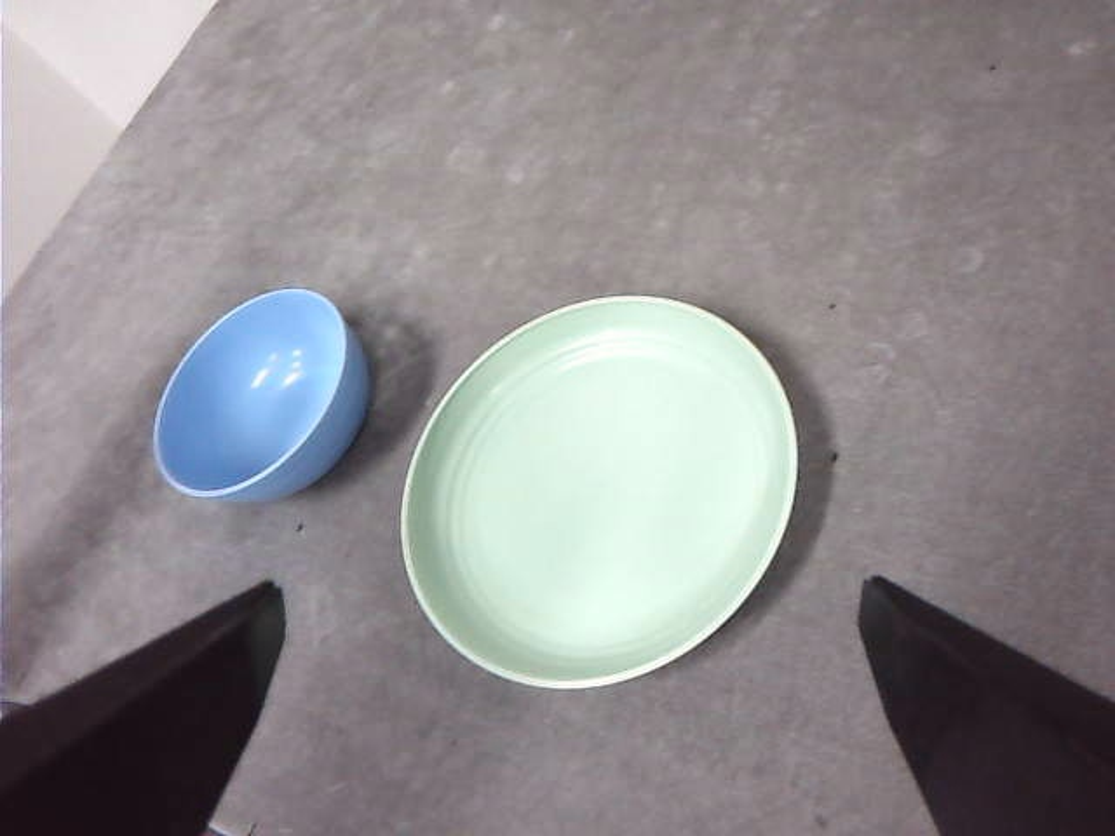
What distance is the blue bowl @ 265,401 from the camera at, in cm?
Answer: Roughly 51.6 cm from the viewpoint.
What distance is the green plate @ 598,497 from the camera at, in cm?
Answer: Roughly 38.7 cm from the viewpoint.
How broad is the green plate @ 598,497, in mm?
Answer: Looks like 196 mm.
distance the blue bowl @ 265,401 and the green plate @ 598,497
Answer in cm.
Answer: Somewhere around 25.4 cm.
